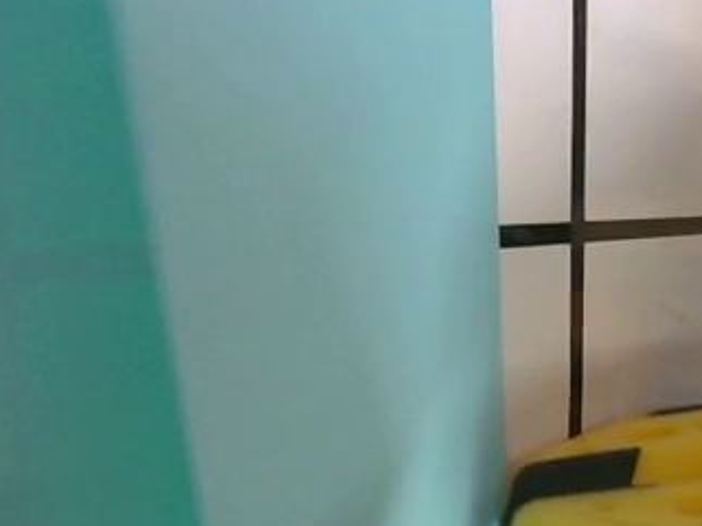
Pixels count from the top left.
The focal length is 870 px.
**How far does the spot at pixel (404, 20) lie from the point of view of this shot?**
~5.1 inches

**how far away is the spot at pixel (389, 145) from the camera in this shot**
~5.1 inches

**Please determine how far apart the spot at pixel (42, 167) and the spot at pixel (692, 386) are.**
~5.6 inches

**depth check: the spot at pixel (60, 246) vs the spot at pixel (404, 154), which is farther**
The spot at pixel (404, 154)

